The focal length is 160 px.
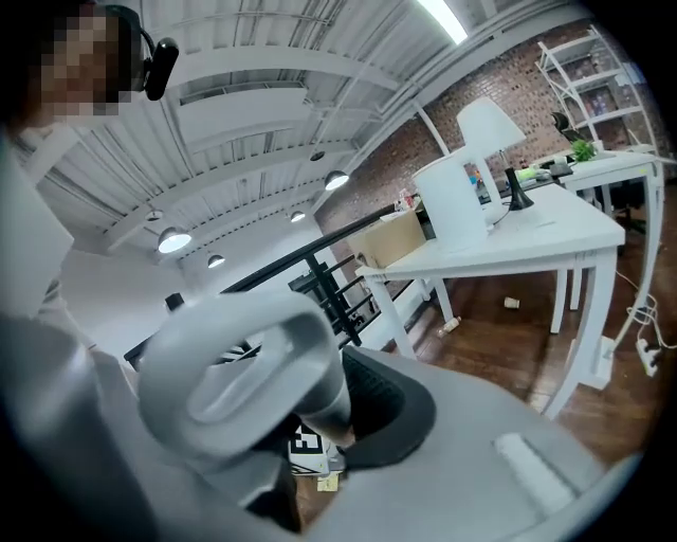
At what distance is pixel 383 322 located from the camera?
4.306ft

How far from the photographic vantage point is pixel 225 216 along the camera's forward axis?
374.5 centimetres

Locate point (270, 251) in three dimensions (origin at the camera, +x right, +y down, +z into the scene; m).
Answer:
(-2.292, -0.502, 5.441)

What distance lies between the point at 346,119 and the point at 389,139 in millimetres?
1205

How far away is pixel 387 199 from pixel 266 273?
3678mm

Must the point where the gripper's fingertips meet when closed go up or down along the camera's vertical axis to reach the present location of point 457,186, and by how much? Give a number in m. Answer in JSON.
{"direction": "up", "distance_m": 0.237}

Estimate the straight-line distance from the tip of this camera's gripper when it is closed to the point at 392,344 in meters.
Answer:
1.300

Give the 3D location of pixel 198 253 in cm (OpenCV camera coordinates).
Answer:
(-445.4, -39.2, 428.9)

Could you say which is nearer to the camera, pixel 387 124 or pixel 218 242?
pixel 387 124

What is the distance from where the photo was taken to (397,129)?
2.562m

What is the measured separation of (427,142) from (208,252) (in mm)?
6437

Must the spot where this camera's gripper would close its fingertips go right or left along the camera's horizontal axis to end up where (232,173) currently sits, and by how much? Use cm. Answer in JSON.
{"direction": "left", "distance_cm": 172.3}

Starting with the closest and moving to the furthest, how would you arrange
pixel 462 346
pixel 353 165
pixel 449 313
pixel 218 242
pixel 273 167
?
pixel 462 346 → pixel 449 313 → pixel 273 167 → pixel 353 165 → pixel 218 242

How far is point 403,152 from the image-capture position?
2772 millimetres

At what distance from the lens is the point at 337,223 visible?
5.848 m

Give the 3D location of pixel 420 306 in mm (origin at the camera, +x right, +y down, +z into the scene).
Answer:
(828, 396, 1416)

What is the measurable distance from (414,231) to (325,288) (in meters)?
0.719

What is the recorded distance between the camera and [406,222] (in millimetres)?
535

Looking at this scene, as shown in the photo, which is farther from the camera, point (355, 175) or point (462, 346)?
point (355, 175)

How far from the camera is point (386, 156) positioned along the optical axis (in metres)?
3.098

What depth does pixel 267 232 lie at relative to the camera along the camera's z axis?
17.818ft

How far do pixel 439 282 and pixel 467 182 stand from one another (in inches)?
33.61

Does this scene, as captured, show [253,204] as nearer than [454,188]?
No

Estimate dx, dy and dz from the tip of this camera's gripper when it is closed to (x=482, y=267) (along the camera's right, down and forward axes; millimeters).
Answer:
(363, -49, 198)

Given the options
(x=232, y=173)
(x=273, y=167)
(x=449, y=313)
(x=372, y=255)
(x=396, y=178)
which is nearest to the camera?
(x=372, y=255)

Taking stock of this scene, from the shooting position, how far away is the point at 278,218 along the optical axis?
5709mm

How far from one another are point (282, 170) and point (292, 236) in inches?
109.53
